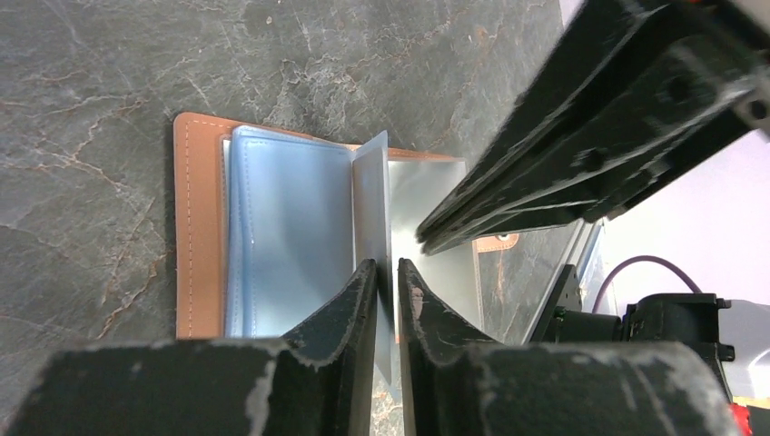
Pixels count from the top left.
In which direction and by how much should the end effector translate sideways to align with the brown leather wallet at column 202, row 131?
left by 6.5 cm
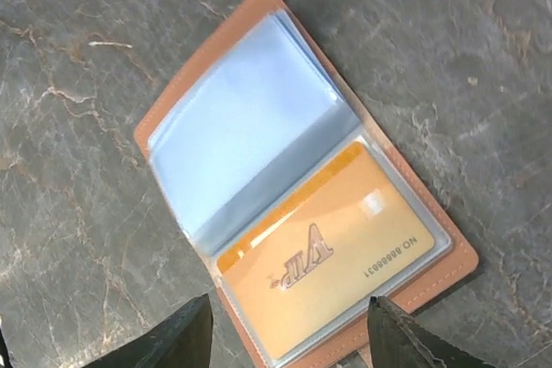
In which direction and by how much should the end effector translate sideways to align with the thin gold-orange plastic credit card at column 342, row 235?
right by 2.1 cm
